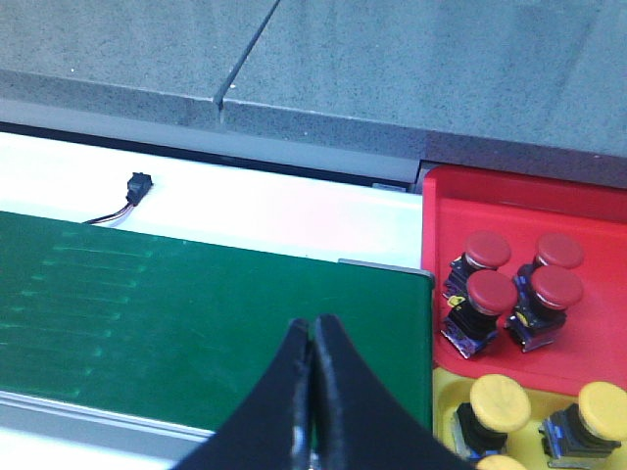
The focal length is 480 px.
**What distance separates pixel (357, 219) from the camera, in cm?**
around 52.9 cm

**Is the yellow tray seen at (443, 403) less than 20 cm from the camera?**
no

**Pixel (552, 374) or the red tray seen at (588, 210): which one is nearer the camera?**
pixel (552, 374)

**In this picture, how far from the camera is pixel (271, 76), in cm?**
around 54.5 cm

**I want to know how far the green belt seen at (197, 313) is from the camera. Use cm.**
around 35.5 cm

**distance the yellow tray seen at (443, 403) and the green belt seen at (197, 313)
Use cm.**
around 20.0 cm

